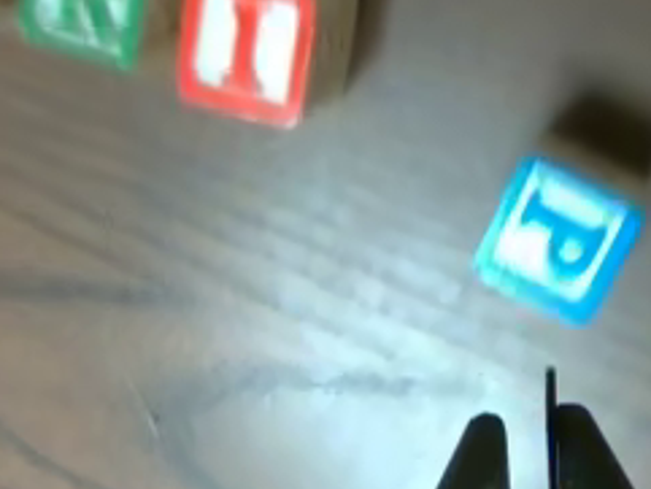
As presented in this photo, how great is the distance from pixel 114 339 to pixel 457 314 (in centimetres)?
10.3

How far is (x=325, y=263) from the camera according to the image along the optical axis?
0.798 ft

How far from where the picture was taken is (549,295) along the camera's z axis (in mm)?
192

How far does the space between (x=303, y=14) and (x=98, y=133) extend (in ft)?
0.283

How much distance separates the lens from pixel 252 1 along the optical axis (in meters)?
0.196

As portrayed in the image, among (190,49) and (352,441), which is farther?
(352,441)

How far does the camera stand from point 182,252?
0.258 meters

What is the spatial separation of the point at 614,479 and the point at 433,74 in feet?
0.513

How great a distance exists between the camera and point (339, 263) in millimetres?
242

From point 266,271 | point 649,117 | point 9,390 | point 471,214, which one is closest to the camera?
point 649,117

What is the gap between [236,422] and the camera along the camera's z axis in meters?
0.269

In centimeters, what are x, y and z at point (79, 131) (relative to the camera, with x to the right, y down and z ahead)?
(-6.6, -3.2, 25.8)

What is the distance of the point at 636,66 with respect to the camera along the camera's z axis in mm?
198

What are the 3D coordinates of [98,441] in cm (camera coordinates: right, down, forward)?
(-6.6, 5.8, 28.8)

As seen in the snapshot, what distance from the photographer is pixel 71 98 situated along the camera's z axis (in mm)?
256

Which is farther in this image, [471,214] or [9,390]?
[9,390]

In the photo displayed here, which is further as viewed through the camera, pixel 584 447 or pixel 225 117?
pixel 225 117

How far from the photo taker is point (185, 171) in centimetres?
25.0

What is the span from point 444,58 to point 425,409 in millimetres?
97

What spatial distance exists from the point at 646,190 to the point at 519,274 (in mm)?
42

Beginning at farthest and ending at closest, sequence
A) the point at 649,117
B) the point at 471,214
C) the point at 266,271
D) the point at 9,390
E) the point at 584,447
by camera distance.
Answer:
1. the point at 9,390
2. the point at 266,271
3. the point at 471,214
4. the point at 649,117
5. the point at 584,447

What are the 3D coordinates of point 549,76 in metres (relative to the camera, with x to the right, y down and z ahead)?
(0.054, -0.041, 0.207)
